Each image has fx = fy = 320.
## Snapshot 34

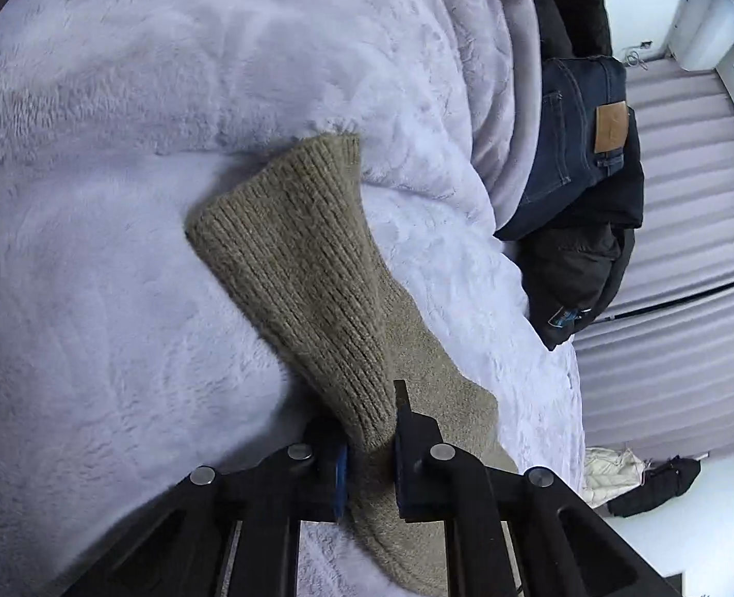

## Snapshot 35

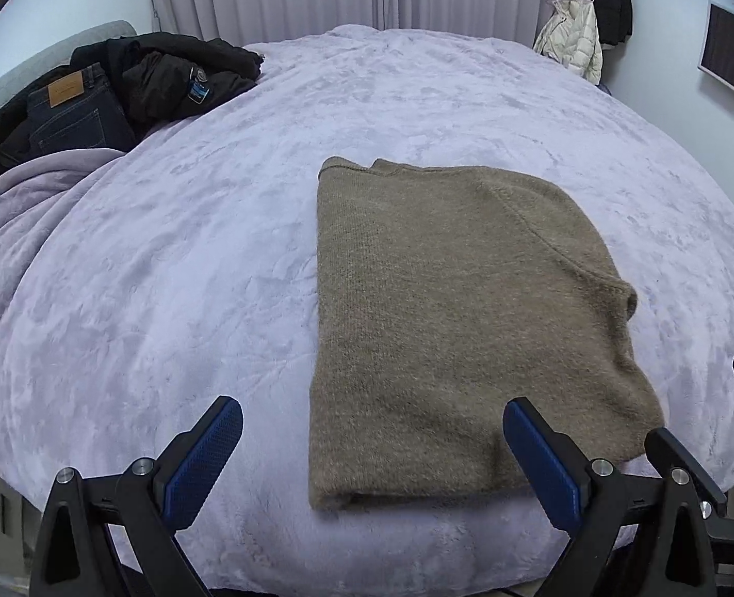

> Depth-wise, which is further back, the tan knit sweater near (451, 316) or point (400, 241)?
point (400, 241)
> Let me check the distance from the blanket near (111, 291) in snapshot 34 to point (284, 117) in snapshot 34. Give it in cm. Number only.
6.4
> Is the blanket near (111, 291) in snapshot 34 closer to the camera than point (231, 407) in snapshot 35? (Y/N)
Y
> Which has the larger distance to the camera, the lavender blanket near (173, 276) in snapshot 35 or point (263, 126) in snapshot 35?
point (263, 126) in snapshot 35
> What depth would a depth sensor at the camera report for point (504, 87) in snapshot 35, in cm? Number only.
50.6
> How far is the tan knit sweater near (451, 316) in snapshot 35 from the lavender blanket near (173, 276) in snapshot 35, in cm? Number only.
23.6
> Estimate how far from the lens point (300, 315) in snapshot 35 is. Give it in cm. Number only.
20.9
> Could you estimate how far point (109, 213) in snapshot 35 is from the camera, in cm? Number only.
33.2
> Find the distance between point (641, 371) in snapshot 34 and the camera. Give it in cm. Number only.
136.2
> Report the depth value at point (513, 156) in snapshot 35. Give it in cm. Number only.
34.7
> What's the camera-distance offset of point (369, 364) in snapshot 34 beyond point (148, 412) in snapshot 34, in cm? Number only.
3.3
